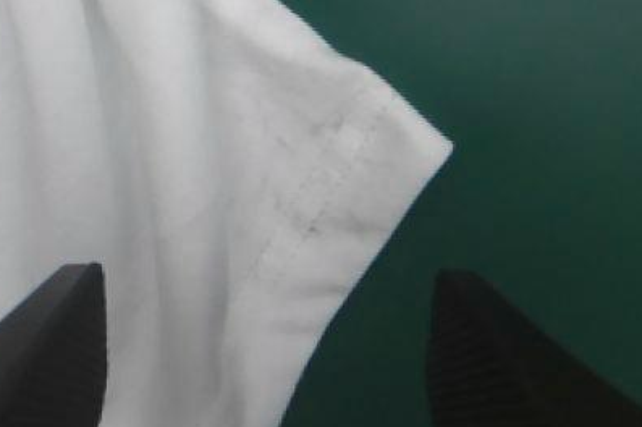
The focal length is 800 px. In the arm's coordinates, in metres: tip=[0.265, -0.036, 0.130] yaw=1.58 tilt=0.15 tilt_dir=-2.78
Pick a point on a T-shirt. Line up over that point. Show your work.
T-shirt: pixel (10, 80)
Where the gripper would land: (277, 211)
Gap right in the image ≈ -0.058 m
Gap up in the image ≈ 0.028 m
Image right, in the arm's axes = (cos(yaw), sin(yaw)) = (cos(1.58), sin(1.58)) = (-0.009, 1.000)
Image up, in the arm's axes = (-sin(yaw), cos(yaw)) = (-1.000, -0.009)
Move = gap right × image right + gap up × image up = -0.058 × (-0.009, 1.000) + 0.028 × (-1.000, -0.009) = (-0.027, -0.058) m
Target = tip + move = (0.265, -0.036) + (-0.027, -0.058) = (0.238, -0.094) m
Distance to move = √((-0.027)² + (-0.058)²) = 0.064 m
Lined up before the move (within 0.02 m)? 0.064 ≥ 0.02, so no
